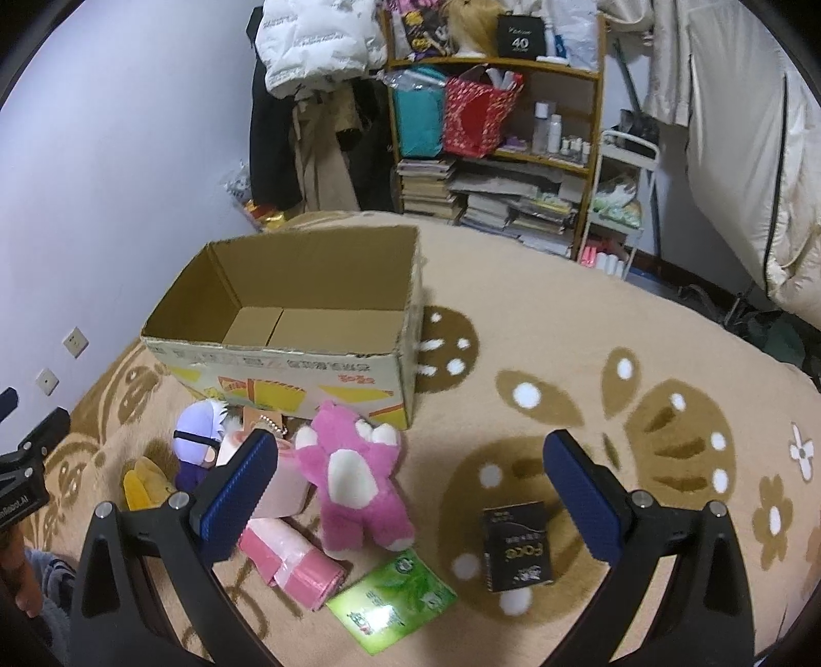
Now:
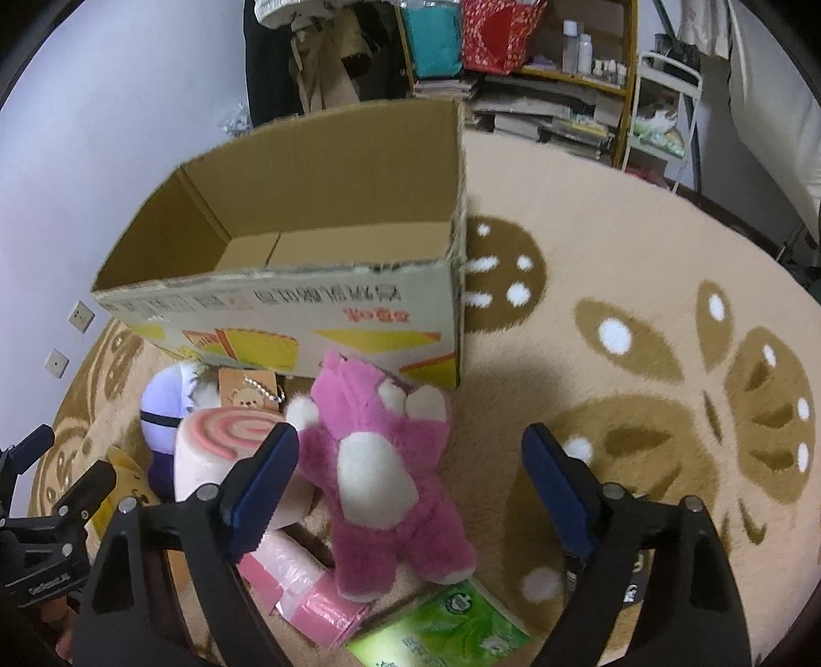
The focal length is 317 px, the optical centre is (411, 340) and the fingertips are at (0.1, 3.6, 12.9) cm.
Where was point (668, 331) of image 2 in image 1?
[572, 390]
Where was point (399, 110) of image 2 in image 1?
[376, 233]
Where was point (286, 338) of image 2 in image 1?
[298, 389]
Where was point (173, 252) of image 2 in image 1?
[200, 314]
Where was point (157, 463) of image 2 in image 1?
[184, 471]
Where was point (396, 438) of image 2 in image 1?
[366, 454]
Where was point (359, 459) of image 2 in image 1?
[341, 466]
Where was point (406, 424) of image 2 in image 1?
[372, 446]
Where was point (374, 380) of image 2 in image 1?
[353, 419]
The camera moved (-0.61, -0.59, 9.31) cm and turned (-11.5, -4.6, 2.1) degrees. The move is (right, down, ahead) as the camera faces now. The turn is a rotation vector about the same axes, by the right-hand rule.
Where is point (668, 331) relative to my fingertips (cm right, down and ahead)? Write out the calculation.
Same point in image 1: (572, 390)
Lens distortion: too large to triangulate
Estimated depth ≈ 17.4 cm
Right of the camera ≈ 18.7 cm
Down from the camera ≈ -0.7 cm
From the fingertips = (right, down, depth) − fingertips = (18.7, -0.7, 17.4) − (0.1, 3.6, 12.9) = (18.6, -4.3, 4.5) cm
Between the fingers? no
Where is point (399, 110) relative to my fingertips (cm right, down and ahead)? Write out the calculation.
Same point in image 1: (376, 233)
Lens distortion: too large to triangulate
Estimated depth ≈ 16.1 cm
Right of the camera ≈ -0.7 cm
Down from the camera ≈ -14.5 cm
From the fingertips = (right, down, depth) − fingertips = (-0.7, -14.5, 16.1) − (0.1, 3.6, 12.9) = (-0.8, -18.1, 3.2) cm
Between the fingers? no
